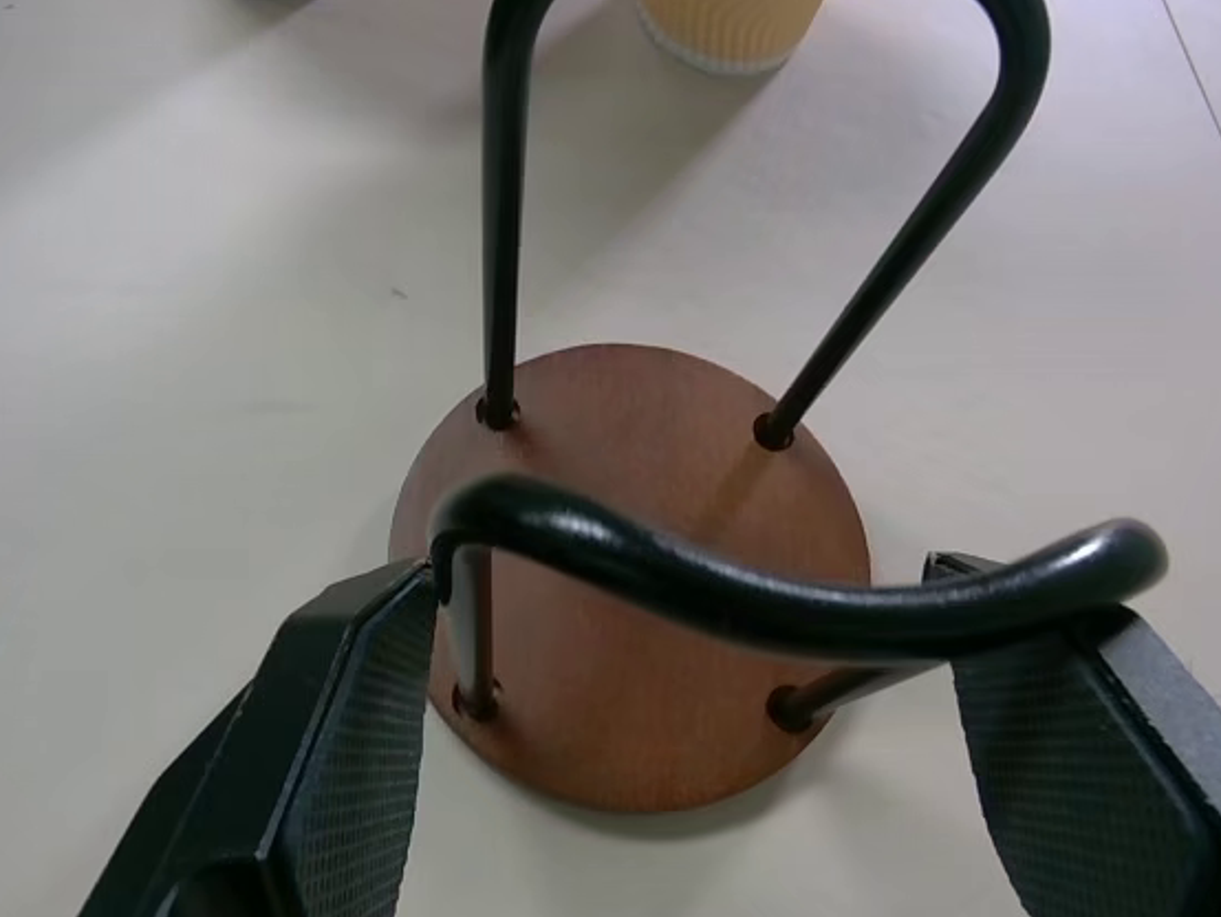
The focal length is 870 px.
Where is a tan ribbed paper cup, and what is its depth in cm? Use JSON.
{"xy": [726, 18], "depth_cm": 25.0}
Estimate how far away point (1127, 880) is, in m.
0.066
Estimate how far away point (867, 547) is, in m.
0.202
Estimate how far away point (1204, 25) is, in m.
0.316
